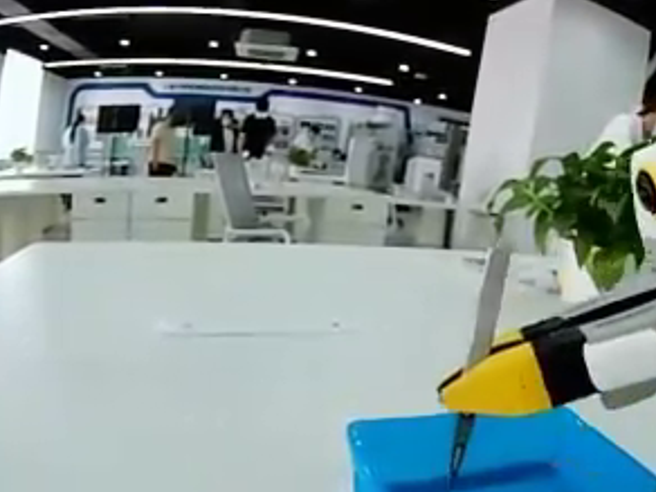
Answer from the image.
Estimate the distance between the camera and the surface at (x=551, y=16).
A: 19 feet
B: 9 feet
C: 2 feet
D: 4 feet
B
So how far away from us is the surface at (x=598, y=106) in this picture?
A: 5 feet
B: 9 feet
B
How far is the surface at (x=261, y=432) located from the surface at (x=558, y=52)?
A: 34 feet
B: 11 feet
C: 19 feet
B
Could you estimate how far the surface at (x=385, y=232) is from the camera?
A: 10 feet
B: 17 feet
A
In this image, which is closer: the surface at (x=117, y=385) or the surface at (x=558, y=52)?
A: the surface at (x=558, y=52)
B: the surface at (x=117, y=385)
B
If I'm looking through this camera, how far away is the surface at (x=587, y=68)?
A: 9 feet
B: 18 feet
A
